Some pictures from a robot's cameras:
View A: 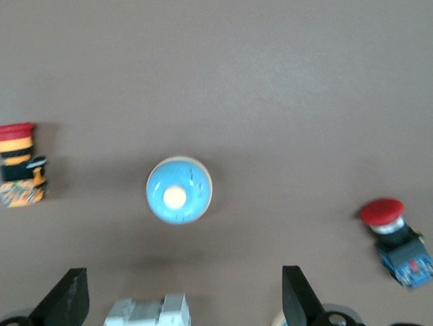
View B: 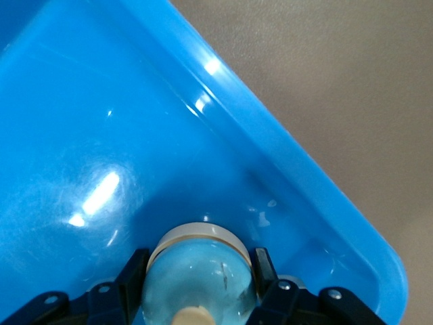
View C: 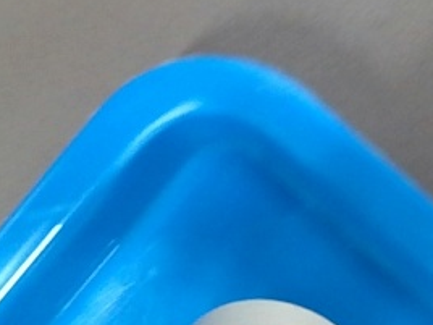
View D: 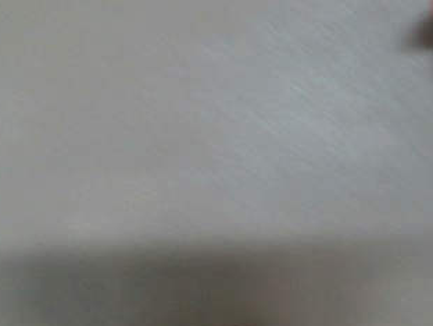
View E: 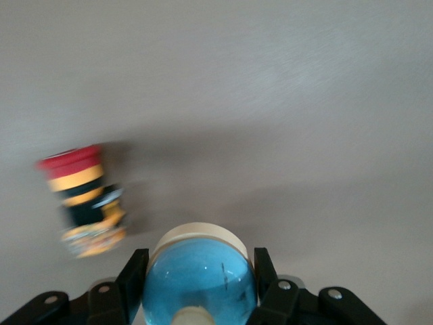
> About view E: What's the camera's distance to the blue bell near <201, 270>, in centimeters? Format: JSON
{"answer_cm": 12.1}
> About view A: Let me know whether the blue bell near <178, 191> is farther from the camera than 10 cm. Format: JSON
{"answer": true}
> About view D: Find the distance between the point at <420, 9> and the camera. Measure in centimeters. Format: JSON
{"answer_cm": 14.7}
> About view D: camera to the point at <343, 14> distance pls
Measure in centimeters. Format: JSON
{"answer_cm": 14.9}
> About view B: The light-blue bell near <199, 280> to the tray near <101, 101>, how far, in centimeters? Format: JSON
{"answer_cm": 10.5}
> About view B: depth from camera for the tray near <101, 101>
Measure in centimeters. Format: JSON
{"answer_cm": 14.1}
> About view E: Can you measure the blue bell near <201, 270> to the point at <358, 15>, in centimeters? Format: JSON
{"answer_cm": 19.2}
